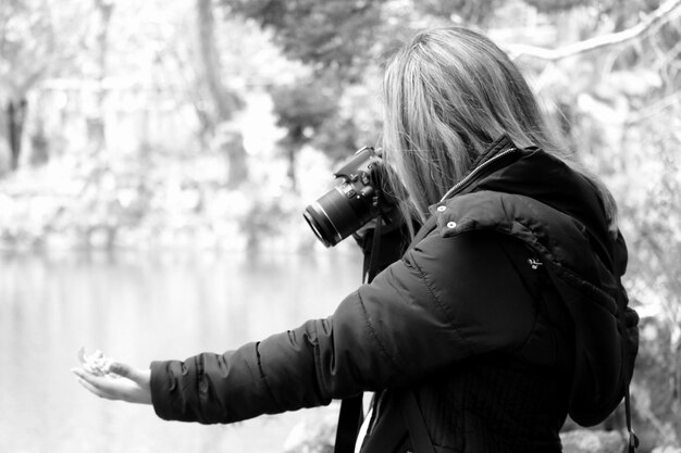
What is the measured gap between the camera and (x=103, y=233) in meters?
20.0

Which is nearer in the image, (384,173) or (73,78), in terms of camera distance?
(384,173)

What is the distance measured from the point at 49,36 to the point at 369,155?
21.2 meters

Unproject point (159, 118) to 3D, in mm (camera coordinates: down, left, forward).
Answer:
(-3217, 5411, 27578)

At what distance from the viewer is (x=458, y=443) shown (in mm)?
1465

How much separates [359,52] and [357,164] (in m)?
3.79

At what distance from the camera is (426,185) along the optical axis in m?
1.61

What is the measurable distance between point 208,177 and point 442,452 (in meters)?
20.5

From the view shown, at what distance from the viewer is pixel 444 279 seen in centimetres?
143

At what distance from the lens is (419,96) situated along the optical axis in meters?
1.57

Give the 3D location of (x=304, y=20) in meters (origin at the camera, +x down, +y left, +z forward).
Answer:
(-1.23, 0.22, 5.50)

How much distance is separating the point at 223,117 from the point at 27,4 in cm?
492

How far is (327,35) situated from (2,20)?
16.6 metres

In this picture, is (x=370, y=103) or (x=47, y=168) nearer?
(x=370, y=103)

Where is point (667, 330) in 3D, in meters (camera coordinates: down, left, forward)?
(0.44, -1.38, 3.89)

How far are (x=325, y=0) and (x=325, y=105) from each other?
203 cm

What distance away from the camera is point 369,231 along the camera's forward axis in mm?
1999

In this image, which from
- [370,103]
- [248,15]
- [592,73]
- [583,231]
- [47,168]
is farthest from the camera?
[47,168]

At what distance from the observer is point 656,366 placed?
3.91m

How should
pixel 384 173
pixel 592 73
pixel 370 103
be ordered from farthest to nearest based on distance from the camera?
pixel 592 73 → pixel 370 103 → pixel 384 173

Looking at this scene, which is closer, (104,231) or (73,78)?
(104,231)

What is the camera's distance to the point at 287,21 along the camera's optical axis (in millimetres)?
5527

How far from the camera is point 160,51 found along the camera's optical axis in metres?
24.0
